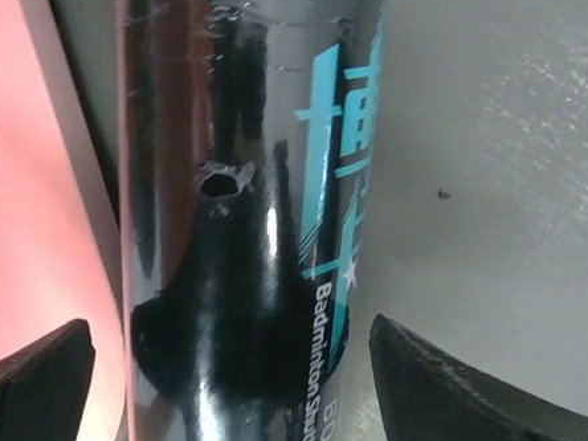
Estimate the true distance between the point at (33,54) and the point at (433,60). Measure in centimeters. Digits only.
11.8
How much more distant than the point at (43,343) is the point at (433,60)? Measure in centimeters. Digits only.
4.2
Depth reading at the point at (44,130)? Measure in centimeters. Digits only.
15.7
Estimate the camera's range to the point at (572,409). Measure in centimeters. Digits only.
16.8
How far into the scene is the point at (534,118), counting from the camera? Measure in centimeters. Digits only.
15.3
